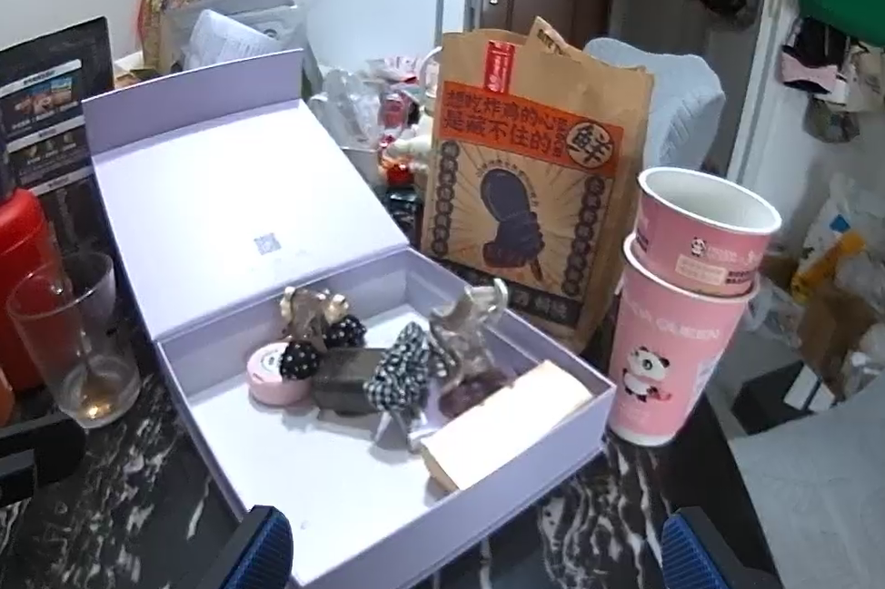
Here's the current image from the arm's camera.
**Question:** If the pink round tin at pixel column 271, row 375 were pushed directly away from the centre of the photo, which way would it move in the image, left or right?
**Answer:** left

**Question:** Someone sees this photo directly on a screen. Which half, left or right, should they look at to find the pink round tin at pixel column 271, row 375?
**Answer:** left

